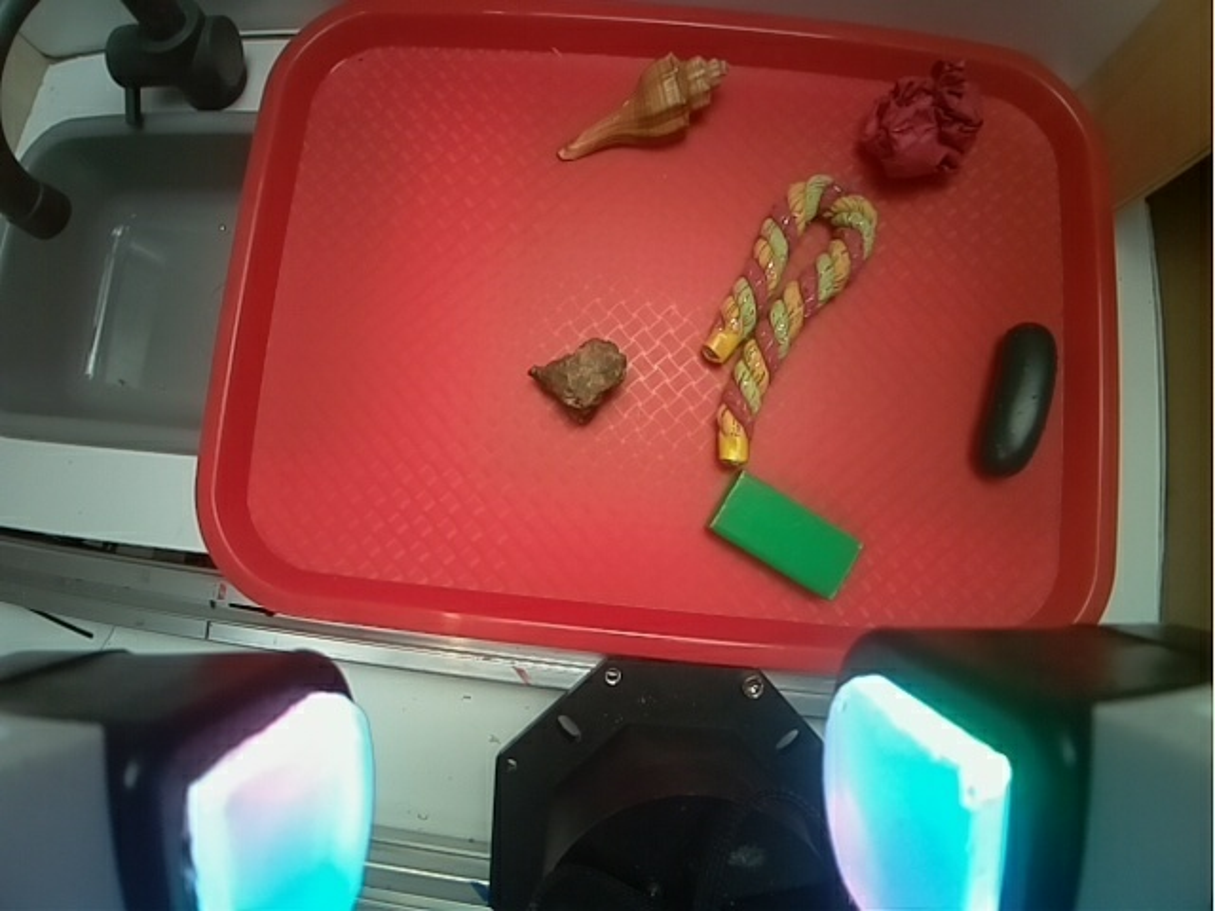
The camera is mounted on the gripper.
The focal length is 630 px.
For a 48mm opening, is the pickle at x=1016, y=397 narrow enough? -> yes
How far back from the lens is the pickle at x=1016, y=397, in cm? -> 25.8
